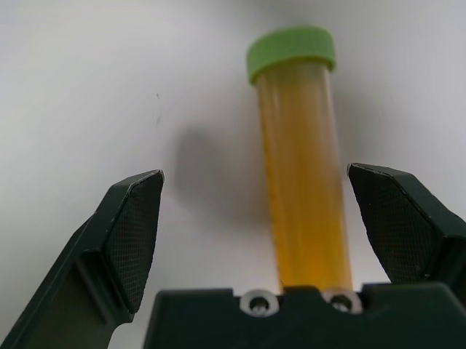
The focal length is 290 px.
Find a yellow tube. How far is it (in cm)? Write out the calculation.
Location: (302, 175)
Opposite edges: (265, 162), (338, 157)
Size in the image = sqrt((338 - 265)^2 + (162 - 157)^2) = 73 px
Actual size ≈ 2.3 cm
Depth = focal length * actual size / size in the image = 290 * 2.3 / 73 = 9.1 cm
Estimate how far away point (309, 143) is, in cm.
8.6
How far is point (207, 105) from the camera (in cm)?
12.4
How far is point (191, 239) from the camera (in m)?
0.115
